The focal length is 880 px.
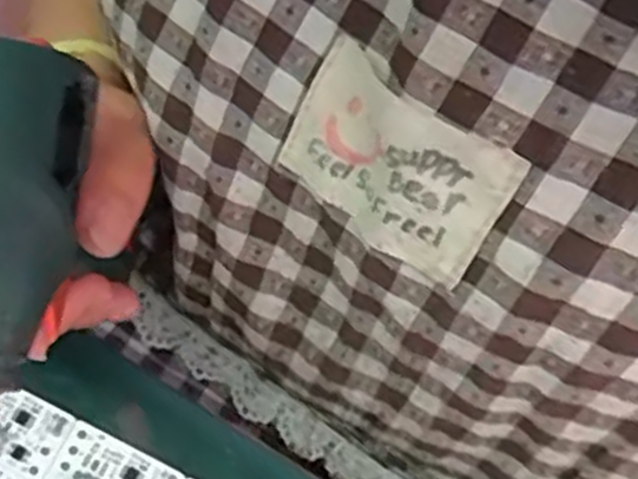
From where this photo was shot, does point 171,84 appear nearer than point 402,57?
No

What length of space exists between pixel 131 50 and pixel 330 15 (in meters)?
0.066

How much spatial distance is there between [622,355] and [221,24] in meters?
0.128

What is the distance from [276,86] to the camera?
0.792 ft

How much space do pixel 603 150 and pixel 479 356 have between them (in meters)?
0.064

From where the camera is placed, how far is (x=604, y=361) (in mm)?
230

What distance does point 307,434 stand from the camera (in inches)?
14.04

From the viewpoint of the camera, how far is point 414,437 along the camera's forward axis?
29.5 centimetres

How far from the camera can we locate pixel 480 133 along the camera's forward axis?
214 millimetres

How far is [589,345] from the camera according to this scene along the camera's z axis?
227mm

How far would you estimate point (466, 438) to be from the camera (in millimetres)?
284

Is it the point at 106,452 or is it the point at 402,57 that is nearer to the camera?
the point at 402,57

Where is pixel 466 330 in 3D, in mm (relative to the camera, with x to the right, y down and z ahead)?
(35, 23, 239)

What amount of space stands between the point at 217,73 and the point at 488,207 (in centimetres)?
8.0

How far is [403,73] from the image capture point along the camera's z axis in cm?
22.0

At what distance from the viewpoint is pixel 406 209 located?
0.228 metres

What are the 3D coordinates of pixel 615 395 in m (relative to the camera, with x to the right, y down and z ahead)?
(0.069, 0.038, 0.240)

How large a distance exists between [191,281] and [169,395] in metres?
0.039

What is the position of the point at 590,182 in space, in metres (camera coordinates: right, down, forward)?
(0.056, -0.013, 0.211)

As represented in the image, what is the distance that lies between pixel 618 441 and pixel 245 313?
0.355ft
